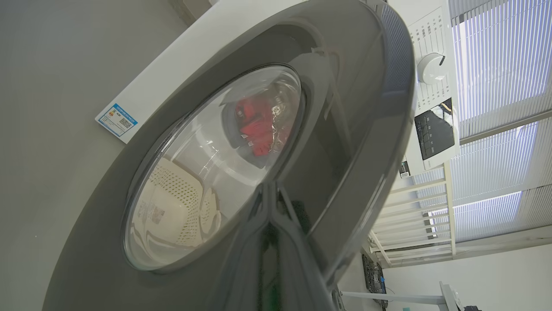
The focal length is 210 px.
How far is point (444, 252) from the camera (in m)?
1.907
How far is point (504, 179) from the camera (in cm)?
144.9
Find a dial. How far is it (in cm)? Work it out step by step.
Pixel: (431, 68)
Edges: (430, 53), (432, 84)
Size in the image = √((432 - 430)² + (84 - 53)²) = 31 px
Actual size ≈ 5.4 cm
Depth = focal length × actual size / size in the image = 210 × 5.4 / 31 = 36.6 cm
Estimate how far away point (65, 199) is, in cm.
43.6
